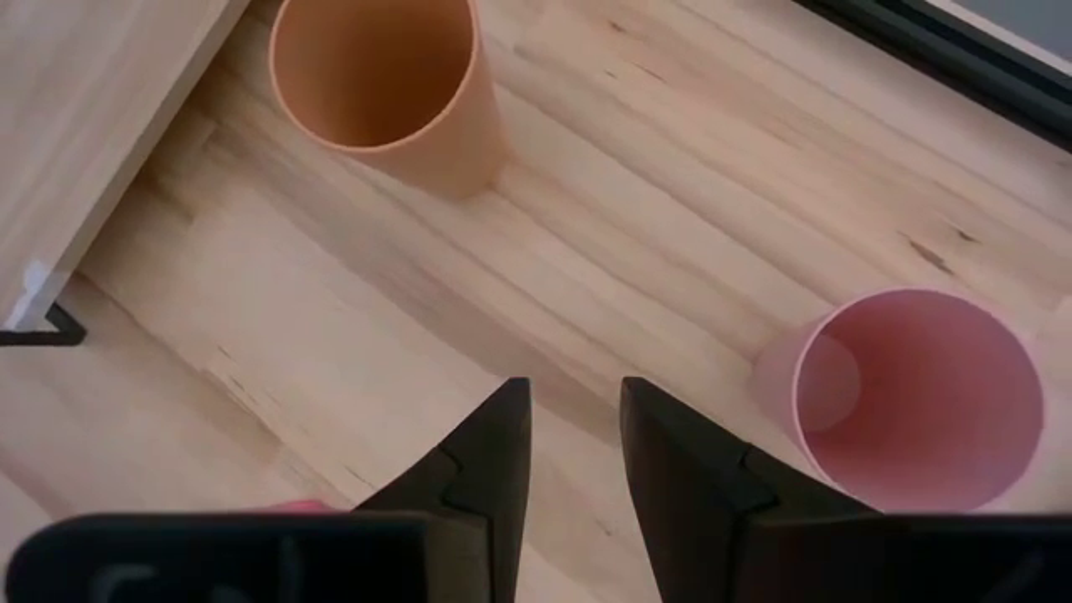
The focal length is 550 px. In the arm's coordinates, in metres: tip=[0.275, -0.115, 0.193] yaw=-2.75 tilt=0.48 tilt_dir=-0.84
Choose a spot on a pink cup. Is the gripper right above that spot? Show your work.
Pink cup: pixel (913, 402)
Spot straight below the gripper: (614, 371)
Offset right in the image ≈ 0.136 m
Offset up in the image ≈ -0.012 m
Image right, in the arm's axes = (cos(yaw), sin(yaw)) = (cos(-2.75), sin(-2.75)) = (-0.924, -0.382)
Image up, in the arm's axes = (-sin(yaw), cos(yaw)) = (0.382, -0.924)
Move = offset right * image right + offset up * image up = 0.136 * (-0.924, -0.382) + (-0.012) * (0.382, -0.924) = (-0.130, -0.041) m
Target = tip + move = (0.275, -0.115) + (-0.130, -0.041) = (0.145, -0.156) m
Length of the move = sqrt((-0.130)^2 + (-0.041)^2) = 0.136 m
Lined up (within 0.02 m)? 0.136 >= 0.02, so no
